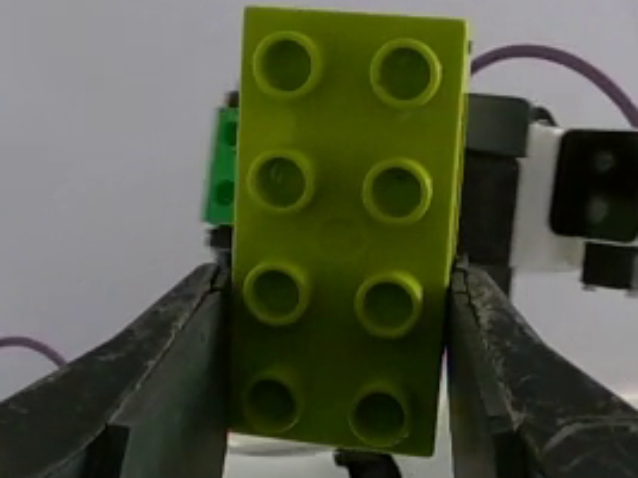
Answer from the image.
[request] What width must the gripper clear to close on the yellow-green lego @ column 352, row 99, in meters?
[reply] Around 0.03 m, I'd say.
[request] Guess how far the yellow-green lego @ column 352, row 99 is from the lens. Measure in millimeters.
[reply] Estimated at 137 mm.
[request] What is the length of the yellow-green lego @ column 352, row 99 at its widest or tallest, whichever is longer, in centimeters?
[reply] My estimate is 6 cm.
